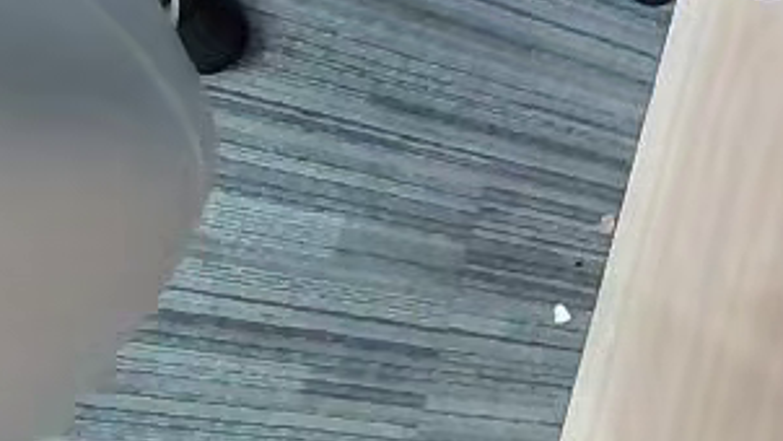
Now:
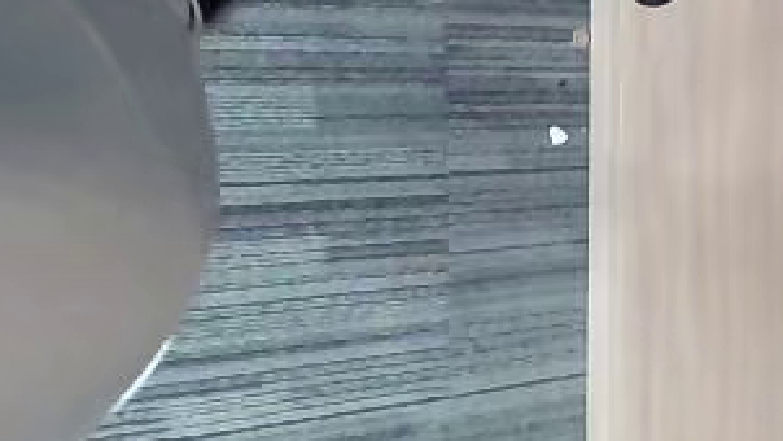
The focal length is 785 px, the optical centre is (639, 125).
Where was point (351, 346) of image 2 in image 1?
out of view
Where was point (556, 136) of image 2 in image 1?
[560, 314]
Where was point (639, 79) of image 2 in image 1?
[654, 284]
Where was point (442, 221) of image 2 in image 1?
[425, 376]
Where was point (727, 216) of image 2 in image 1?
[706, 439]
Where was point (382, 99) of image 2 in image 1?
[404, 244]
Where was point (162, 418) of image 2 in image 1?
out of view
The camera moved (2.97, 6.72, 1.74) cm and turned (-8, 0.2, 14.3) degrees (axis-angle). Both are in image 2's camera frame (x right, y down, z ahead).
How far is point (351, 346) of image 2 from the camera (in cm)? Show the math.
Same point in image 1: out of view, so can't triangulate
Estimated depth ≈ 58.2 cm
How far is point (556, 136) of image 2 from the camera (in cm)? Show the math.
Same point in image 1: (560, 314)
Lens distortion: small
Corrected for the turn = (560, 314) rotated by (8, -0.2, -14.3) degrees = (594, 216)
Parallax in y = 216 - 136 = 80 px
Pixels from centre = 216 - 125 = 91 px
Depth = (focal length × move down - pixels from centre × move ahead) / parallax = (785 × 6.72 - 91 × 1.74) / 80 = (5275.2 - 158.34) / 80 = 5116.86 / 80 = 64.0 cm
